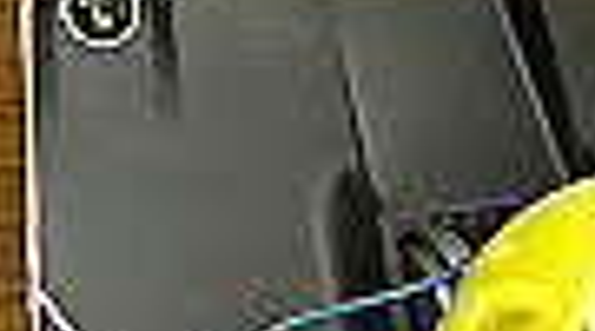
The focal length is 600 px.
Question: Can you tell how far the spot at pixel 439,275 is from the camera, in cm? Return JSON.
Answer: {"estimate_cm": 35}

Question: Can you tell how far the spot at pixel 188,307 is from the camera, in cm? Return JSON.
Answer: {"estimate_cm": 39}

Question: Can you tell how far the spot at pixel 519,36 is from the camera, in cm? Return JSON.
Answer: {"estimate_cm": 53}

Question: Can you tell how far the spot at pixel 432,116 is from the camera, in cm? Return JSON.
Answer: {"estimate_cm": 50}

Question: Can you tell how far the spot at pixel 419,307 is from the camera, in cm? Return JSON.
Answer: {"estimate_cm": 36}

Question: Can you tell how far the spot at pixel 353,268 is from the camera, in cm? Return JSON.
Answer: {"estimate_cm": 40}

